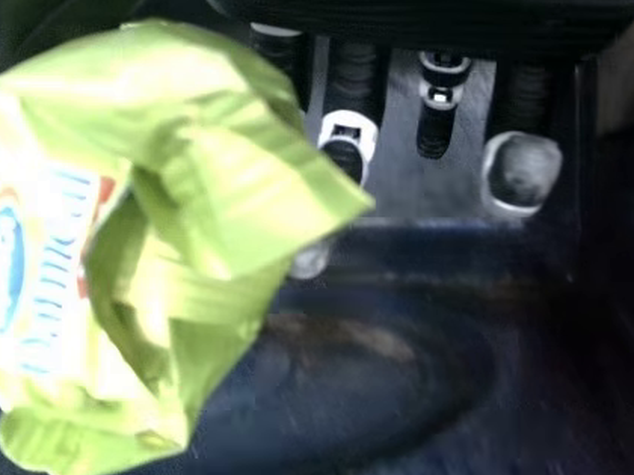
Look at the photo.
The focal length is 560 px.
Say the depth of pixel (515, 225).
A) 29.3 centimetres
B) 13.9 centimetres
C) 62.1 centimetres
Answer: A
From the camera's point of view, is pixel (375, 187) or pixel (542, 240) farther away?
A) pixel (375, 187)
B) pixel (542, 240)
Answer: A
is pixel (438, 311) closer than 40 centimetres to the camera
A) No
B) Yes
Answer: B
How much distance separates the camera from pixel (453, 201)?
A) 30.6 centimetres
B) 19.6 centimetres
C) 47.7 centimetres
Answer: A
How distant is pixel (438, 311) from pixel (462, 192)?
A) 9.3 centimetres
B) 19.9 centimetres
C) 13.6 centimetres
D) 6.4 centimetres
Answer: A
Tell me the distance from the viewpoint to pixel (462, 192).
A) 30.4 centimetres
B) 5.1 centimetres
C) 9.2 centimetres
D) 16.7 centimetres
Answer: A
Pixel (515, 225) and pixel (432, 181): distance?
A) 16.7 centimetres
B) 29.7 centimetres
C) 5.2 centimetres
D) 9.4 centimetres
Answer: C
